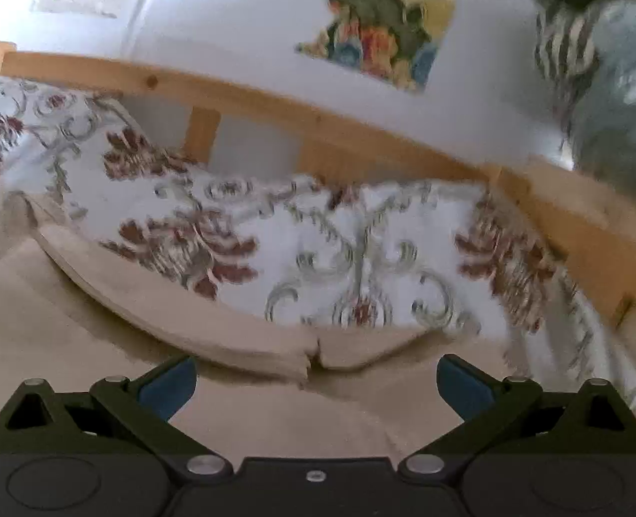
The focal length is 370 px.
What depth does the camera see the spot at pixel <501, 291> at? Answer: 358 mm
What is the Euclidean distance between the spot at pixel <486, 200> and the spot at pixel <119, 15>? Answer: 688 mm
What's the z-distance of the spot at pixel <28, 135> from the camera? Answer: 379 mm
